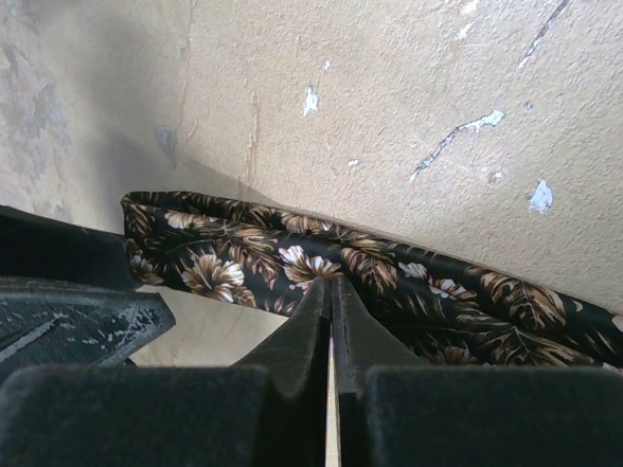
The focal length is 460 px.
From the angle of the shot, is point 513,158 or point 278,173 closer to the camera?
point 513,158

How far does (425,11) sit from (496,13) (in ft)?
0.056

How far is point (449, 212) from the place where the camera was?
119 mm

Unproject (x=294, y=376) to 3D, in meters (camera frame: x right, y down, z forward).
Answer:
(-0.003, 0.023, 0.073)

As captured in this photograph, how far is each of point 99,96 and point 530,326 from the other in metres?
0.211

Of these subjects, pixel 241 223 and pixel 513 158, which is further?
pixel 241 223

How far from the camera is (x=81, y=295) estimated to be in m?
0.150

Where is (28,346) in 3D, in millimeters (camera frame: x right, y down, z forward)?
(-89, 36, 148)

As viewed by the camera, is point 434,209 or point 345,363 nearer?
point 345,363

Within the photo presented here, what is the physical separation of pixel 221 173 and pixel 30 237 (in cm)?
9.4

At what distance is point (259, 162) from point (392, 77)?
0.202ft

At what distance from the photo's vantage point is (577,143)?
0.307ft

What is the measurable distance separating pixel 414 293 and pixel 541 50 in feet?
0.218

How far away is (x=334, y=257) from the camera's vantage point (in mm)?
143

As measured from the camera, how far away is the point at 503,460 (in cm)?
2.9

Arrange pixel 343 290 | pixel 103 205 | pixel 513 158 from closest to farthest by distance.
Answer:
pixel 513 158, pixel 343 290, pixel 103 205

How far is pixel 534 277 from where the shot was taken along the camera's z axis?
0.109 metres

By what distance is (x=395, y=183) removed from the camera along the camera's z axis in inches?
5.02

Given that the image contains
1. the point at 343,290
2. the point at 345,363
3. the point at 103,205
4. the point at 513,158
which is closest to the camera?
the point at 345,363

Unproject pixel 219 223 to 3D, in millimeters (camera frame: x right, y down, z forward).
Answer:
(-33, -3, 171)

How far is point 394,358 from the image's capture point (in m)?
0.082

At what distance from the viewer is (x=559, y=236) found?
10.2 cm

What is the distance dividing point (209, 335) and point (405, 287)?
5.26 inches
